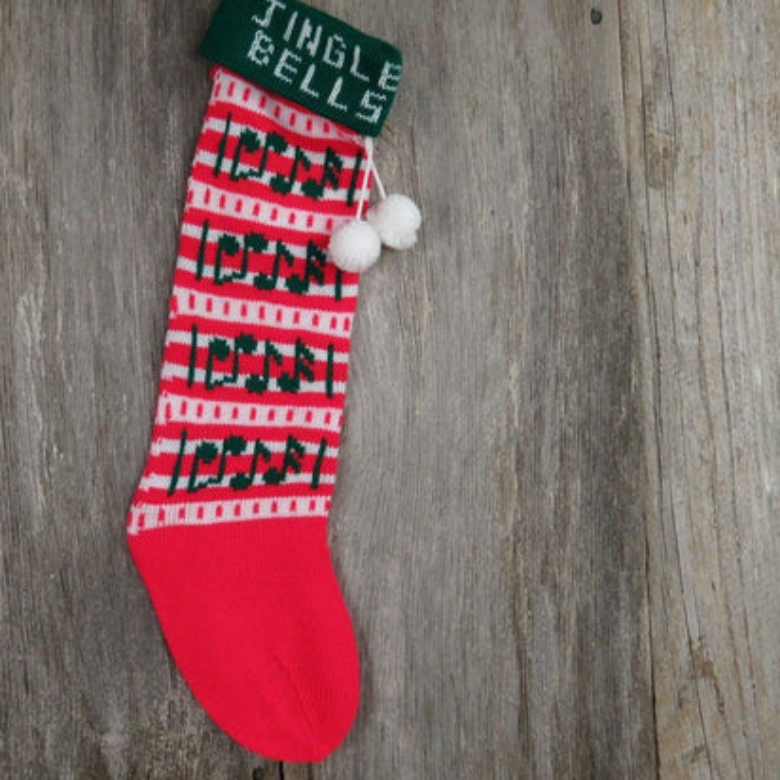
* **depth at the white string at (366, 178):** 0.94 meters
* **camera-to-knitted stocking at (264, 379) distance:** 0.92 meters
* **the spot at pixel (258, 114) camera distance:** 0.93 meters
